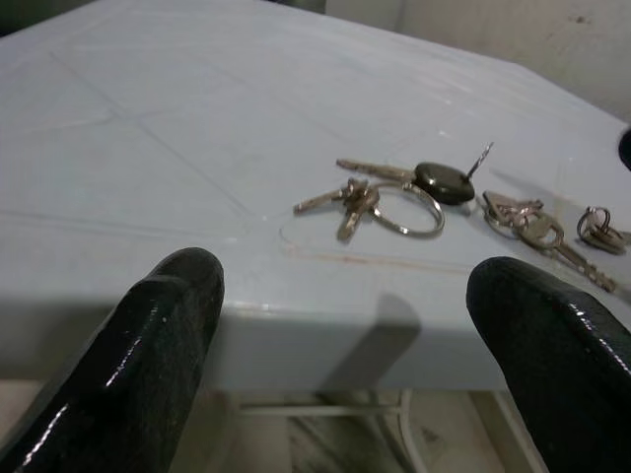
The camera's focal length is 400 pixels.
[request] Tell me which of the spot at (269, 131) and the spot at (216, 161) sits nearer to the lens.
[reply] spot at (216, 161)
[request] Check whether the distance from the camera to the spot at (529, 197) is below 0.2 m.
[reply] No.
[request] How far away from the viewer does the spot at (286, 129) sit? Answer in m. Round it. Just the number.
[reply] 0.25
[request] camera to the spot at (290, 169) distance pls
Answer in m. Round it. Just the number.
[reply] 0.21
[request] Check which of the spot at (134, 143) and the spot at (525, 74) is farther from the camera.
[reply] spot at (525, 74)
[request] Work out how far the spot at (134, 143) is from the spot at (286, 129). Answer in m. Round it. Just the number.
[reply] 0.09
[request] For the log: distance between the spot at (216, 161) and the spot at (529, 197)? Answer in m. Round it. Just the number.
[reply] 0.20
